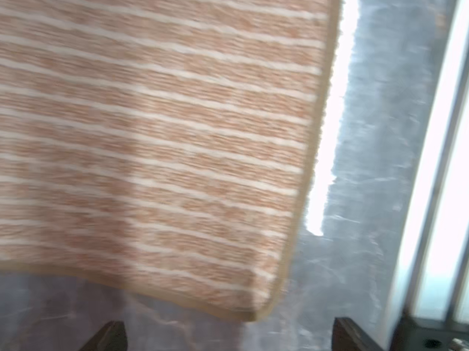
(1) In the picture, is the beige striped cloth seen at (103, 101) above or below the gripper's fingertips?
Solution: In the picture, the beige striped cloth seen at (103, 101) is above the gripper's fingertips.
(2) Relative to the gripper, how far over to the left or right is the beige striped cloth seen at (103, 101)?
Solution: That's 0.07 metres left.
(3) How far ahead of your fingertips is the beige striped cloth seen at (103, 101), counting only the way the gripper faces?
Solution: 0.09 metres more.
